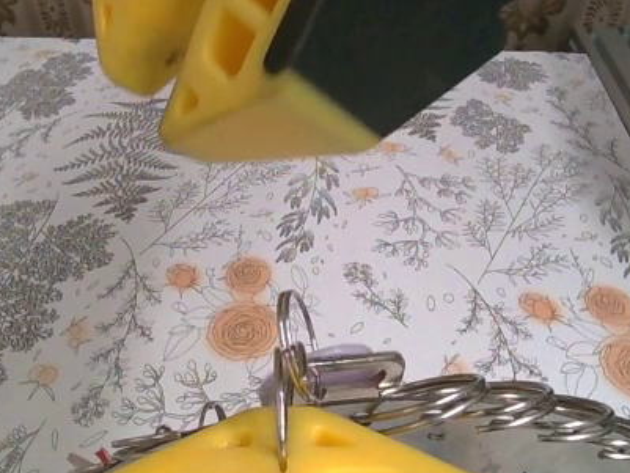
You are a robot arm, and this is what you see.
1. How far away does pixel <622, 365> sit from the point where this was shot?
320 mm.
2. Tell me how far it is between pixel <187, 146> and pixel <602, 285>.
311 mm.
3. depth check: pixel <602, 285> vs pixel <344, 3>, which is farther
Pixel <602, 285>.
